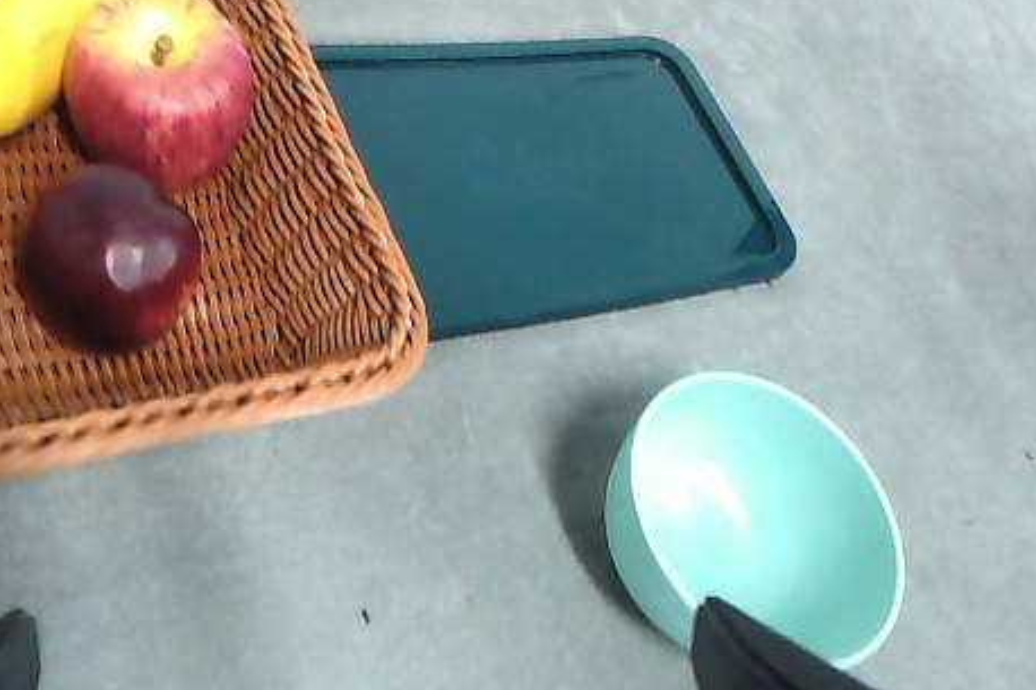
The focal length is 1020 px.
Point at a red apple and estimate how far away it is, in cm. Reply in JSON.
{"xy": [159, 69], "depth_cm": 36.7}
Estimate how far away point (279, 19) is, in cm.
41.5
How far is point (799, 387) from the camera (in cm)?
51.2
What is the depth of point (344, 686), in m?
0.36
